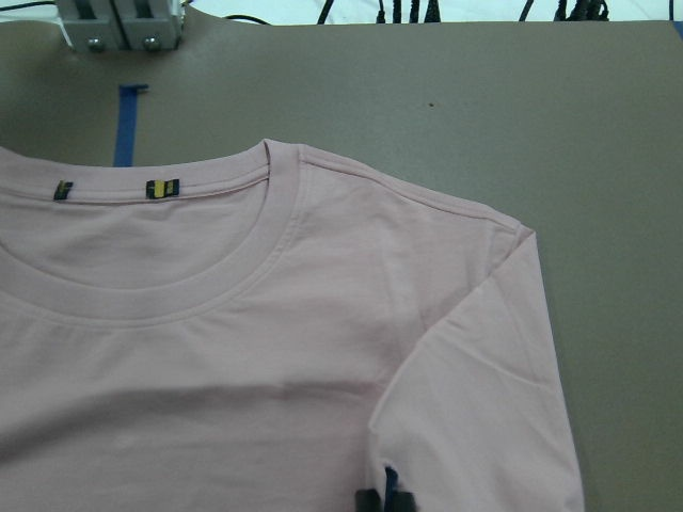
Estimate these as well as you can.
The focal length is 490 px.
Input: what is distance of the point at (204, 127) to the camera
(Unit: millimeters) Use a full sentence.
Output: The depth of the point at (204, 127) is 292 millimeters.
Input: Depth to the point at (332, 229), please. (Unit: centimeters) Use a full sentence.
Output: The range from the camera to the point at (332, 229) is 26.7 centimeters.
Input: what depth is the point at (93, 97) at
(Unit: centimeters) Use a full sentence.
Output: Looking through the camera, the point at (93, 97) is about 29.5 centimeters away.
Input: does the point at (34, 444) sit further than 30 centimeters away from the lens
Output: no
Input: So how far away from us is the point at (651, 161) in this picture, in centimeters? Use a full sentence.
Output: The distance from the camera to the point at (651, 161) is 31.3 centimeters.
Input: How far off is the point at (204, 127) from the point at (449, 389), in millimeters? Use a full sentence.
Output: The distance of the point at (449, 389) from the point at (204, 127) is about 201 millimeters.
